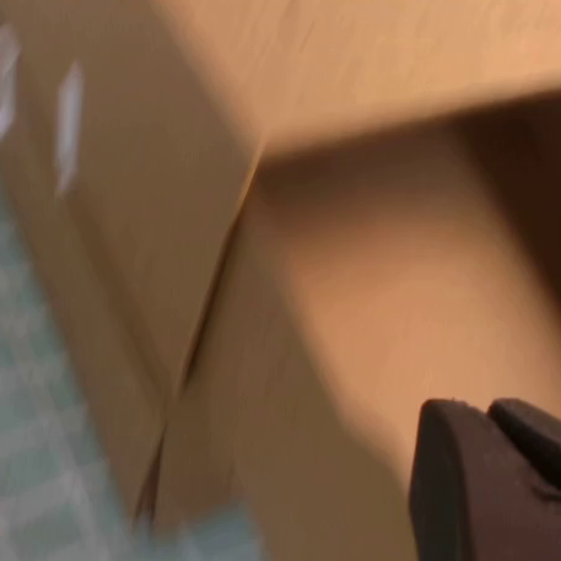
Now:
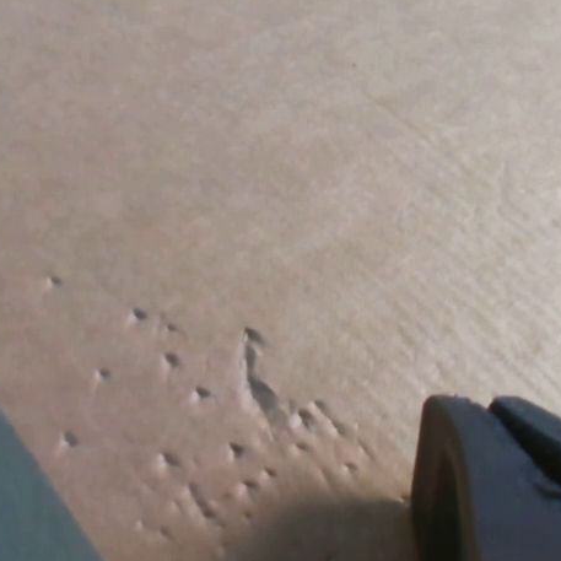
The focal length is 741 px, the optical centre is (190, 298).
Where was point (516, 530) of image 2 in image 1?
on the gripper
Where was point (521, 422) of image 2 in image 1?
on the gripper
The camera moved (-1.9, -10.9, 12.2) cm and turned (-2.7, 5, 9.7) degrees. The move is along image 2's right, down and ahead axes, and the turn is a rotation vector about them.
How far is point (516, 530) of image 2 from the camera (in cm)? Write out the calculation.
Same point in image 1: it moves with the camera, so can't triangulate
Depth by eye ≈ 7.9 cm
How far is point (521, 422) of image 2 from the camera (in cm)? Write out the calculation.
Same point in image 1: it moves with the camera, so can't triangulate
Depth by eye ≈ 10.5 cm
